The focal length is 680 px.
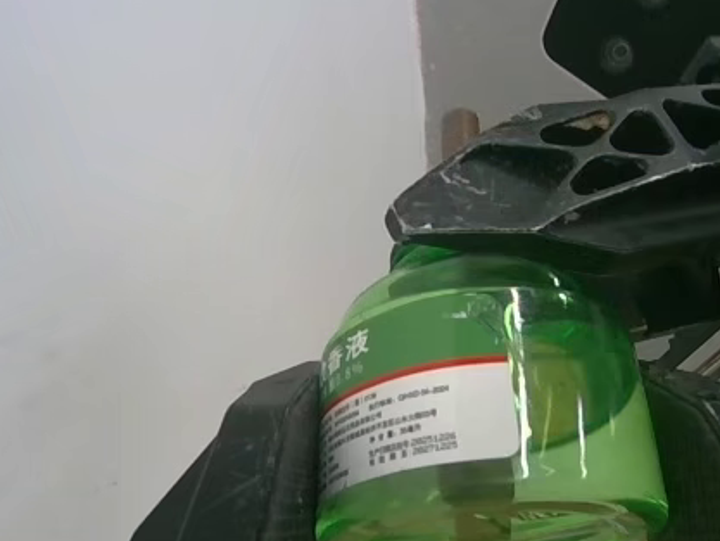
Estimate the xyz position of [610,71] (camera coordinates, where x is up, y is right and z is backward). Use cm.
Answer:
(4.5, 5.6, -15.1)

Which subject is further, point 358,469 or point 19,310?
point 19,310

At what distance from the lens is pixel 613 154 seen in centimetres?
8.8

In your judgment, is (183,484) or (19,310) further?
(19,310)

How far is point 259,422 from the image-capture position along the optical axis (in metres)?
0.075

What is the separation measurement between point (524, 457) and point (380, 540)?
0.021 m

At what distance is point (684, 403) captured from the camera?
0.074 metres

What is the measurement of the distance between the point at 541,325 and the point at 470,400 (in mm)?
13

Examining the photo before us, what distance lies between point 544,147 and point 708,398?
0.121 feet

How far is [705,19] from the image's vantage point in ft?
0.451

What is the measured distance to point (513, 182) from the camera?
0.086 metres

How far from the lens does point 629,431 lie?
0.074 metres

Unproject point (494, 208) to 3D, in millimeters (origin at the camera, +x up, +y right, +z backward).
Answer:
(8, 17, -84)

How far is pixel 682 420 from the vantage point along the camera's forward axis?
74 mm

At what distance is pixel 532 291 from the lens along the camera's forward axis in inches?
3.14

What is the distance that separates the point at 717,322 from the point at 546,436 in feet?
0.242

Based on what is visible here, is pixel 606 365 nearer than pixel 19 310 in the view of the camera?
Yes

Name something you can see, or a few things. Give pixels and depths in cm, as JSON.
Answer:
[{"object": "green liquid bottle", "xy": [482, 412], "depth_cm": 7.1}]
